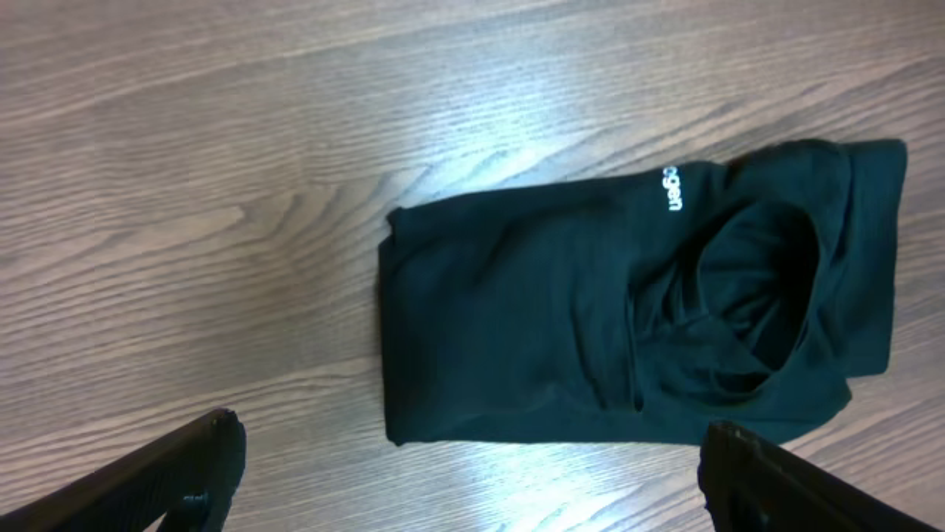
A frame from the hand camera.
left or right of the gripper, the black garment at column 601, row 316? -> right
Approach-axis distance from fingertips to the black garment at column 601, row 316, please. Use mm. Digits only. -> 198
